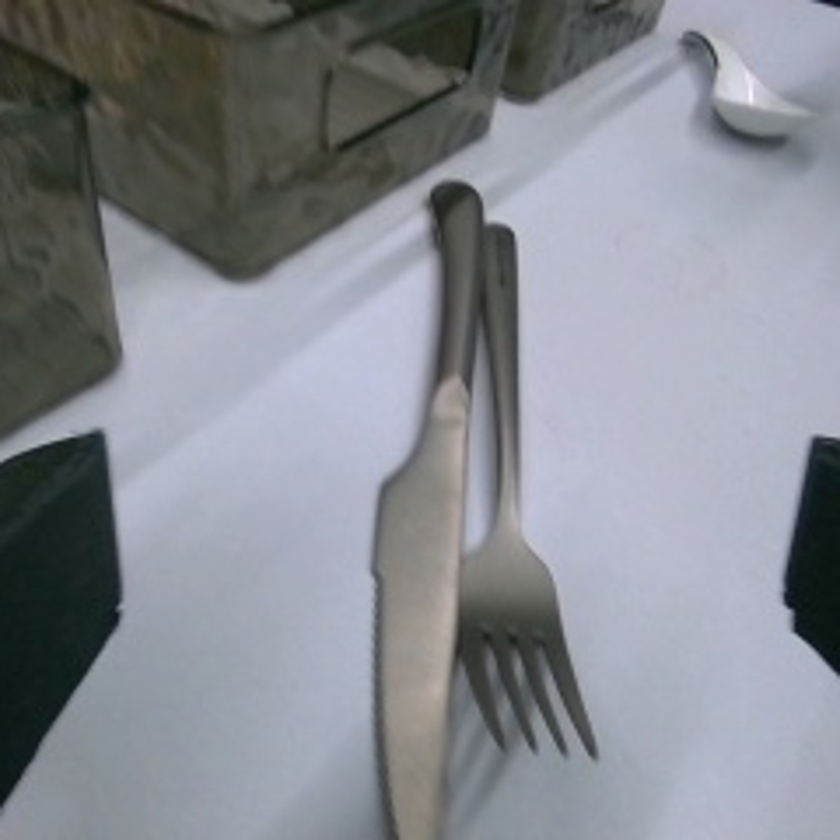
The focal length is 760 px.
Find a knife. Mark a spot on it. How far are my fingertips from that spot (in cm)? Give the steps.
Where the fingertips would meet: at (449, 470), depth ~ 11.4 cm
Knife: at (418, 526), depth ~ 18.5 cm
Forward = object depth - fingertip depth = 18.5 - 11.4 = 7.1 cm
Right of the fingertips ~ -0.2 cm
Down from the fingertips ~ 1.8 cm
Total distance = sqrt(forward**2 + right**2 + down**2) = sqrt(7.1**2 + (-0.2)**2 + 1.8**2) = 7.3 cm
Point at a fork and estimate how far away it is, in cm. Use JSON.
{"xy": [512, 624], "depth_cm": 16.9}
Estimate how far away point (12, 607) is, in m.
0.07
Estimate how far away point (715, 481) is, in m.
0.21
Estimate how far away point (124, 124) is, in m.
0.23
